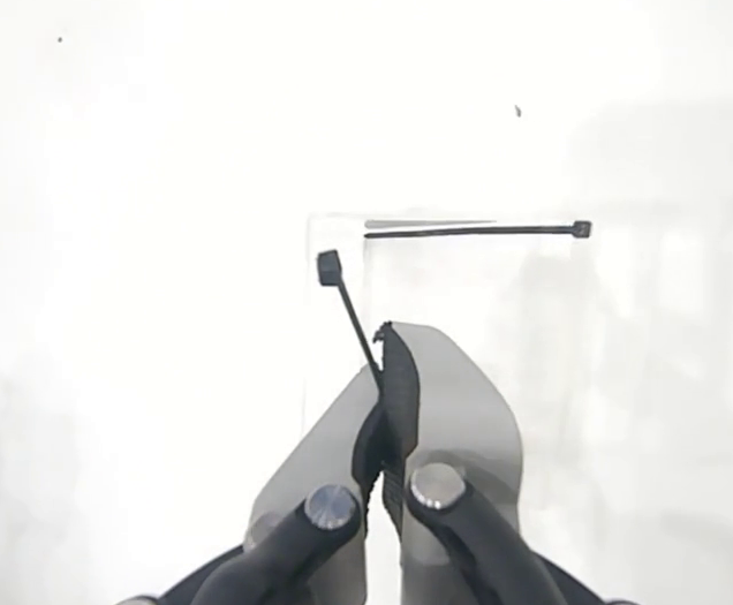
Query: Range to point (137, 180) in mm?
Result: 279 mm.
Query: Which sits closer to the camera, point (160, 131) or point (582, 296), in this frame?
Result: Point (582, 296).
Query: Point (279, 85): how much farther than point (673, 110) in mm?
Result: 63 mm.
